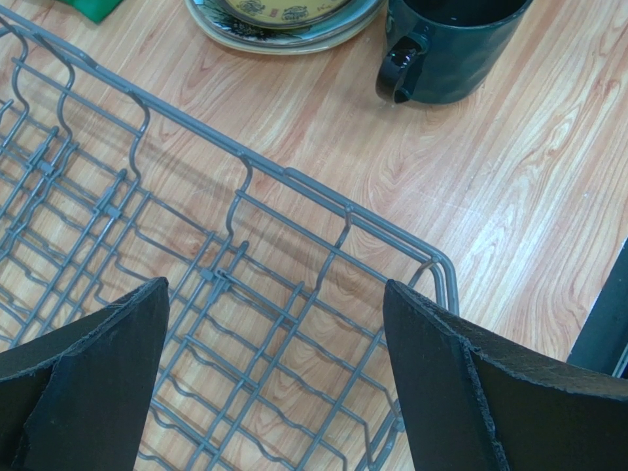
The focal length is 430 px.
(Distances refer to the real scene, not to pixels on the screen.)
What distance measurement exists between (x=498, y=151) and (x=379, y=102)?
4.11 inches

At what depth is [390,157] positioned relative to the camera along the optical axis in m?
0.360

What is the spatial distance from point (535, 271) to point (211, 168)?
10.80 inches

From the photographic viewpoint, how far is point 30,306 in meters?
0.358

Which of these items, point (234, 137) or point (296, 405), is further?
point (234, 137)

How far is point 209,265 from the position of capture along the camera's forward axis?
35.4 centimetres

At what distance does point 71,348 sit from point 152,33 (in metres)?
0.404

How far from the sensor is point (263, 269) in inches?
13.29

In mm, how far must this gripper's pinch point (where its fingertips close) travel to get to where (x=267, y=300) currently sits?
189

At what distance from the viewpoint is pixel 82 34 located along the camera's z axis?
407mm

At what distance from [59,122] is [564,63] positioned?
17.01 inches

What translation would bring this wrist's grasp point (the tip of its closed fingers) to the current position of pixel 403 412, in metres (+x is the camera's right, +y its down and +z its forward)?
(0.040, 0.032, -0.021)

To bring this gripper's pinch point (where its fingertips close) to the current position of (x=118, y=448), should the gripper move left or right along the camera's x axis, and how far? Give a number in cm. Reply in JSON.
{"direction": "left", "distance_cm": 3.3}

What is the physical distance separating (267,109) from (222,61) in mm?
68

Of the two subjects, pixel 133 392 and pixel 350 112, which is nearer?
pixel 133 392

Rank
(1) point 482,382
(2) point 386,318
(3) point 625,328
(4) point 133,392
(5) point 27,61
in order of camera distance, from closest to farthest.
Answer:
1. (1) point 482,382
2. (4) point 133,392
3. (2) point 386,318
4. (3) point 625,328
5. (5) point 27,61

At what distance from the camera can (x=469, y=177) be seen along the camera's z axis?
1.155ft

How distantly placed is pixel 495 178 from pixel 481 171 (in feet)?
0.039

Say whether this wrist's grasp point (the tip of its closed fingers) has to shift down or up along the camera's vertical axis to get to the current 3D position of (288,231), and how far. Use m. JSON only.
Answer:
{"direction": "up", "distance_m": 0.024}

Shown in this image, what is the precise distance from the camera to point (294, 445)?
323 millimetres

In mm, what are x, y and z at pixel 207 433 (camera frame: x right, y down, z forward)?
(-83, 152, 318)

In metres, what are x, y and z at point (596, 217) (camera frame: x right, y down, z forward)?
(0.214, -0.014, 0.339)

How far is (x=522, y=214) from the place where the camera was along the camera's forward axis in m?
0.344

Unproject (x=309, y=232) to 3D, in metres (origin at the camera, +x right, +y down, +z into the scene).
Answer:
(-0.005, -0.002, 0.347)

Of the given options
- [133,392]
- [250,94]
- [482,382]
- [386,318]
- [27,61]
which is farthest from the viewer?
[27,61]

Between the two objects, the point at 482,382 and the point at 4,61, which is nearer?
the point at 482,382

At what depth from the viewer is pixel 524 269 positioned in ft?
1.101
